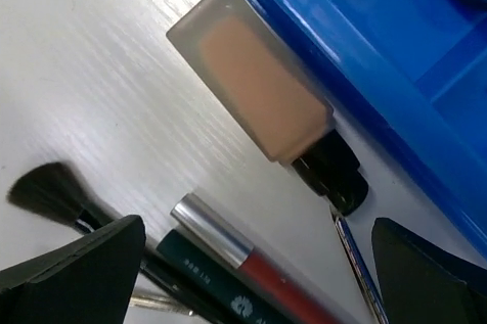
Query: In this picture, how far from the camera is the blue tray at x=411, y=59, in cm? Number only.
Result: 17.0
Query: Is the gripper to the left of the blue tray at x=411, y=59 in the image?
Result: yes
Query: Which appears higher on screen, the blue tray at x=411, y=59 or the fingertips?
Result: the blue tray at x=411, y=59
